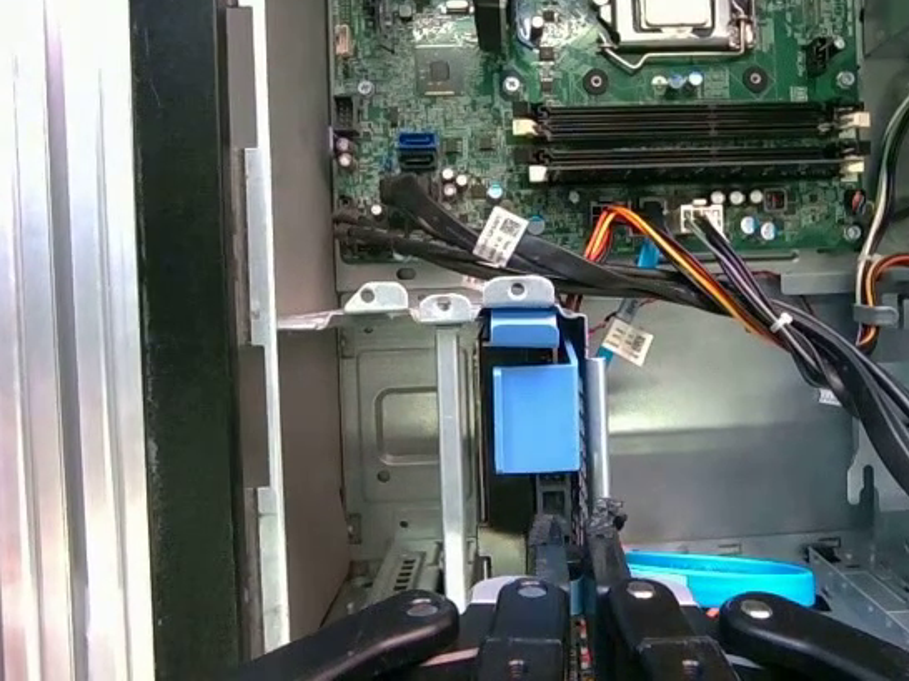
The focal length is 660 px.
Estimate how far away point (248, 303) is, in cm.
14.7
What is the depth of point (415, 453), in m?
0.31
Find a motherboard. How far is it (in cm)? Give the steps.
Position in the image: (560, 49)
Endpoints: (333, 68), (856, 68)
Span in the image = 856 − 333 = 523 px
Actual span ≈ 24.3 cm
Distance from the camera = focal length × actual span ÷ span in the image = 660 × 24.3 ÷ 523 = 30.7 cm
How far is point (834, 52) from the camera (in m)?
0.30
